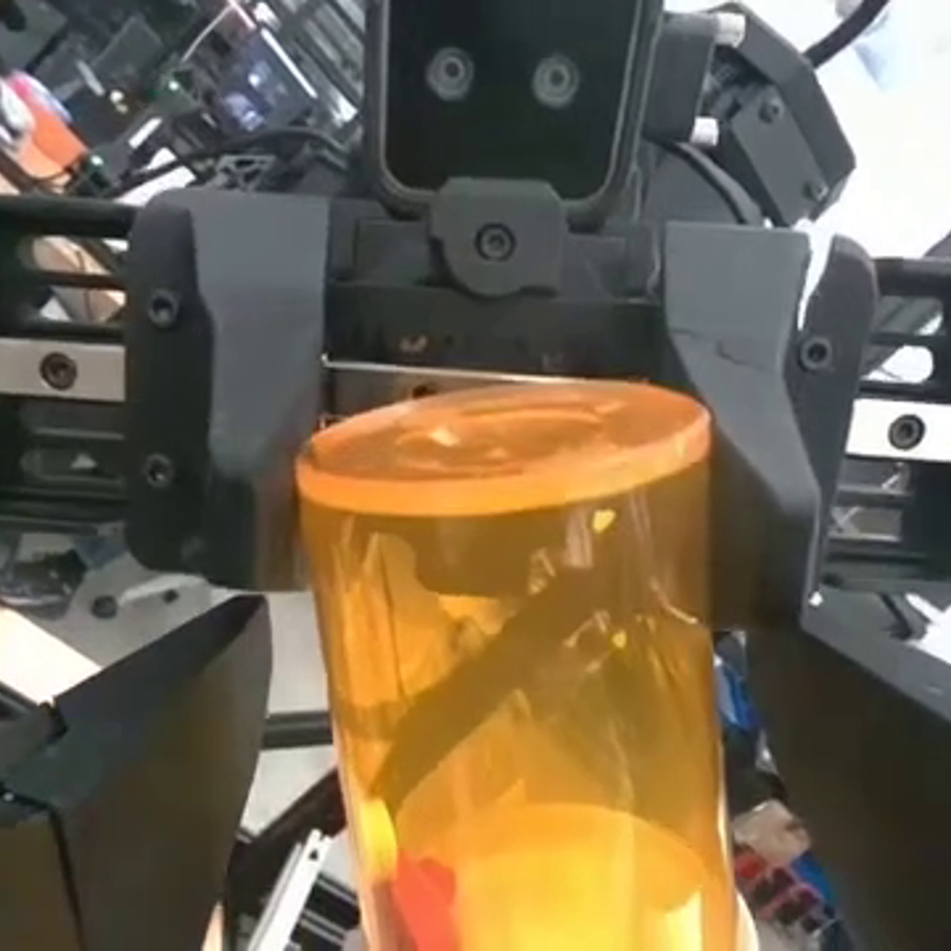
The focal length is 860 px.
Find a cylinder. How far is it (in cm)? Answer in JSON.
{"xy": [505, 500], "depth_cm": 7.1}
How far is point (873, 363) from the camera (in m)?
0.154
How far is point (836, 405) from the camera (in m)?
0.137
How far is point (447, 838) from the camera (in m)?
0.083
